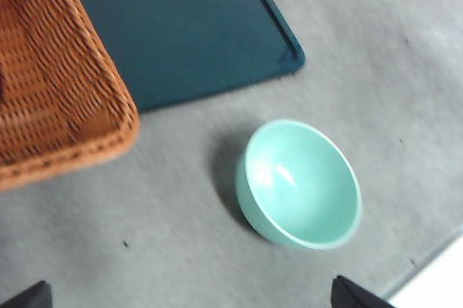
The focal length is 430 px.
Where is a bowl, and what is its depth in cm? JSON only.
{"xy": [299, 196], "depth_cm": 43.3}
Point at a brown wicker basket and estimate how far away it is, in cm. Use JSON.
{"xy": [65, 117], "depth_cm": 35.7}
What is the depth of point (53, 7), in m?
0.35
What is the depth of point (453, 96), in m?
0.65
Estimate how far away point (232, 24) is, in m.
0.50
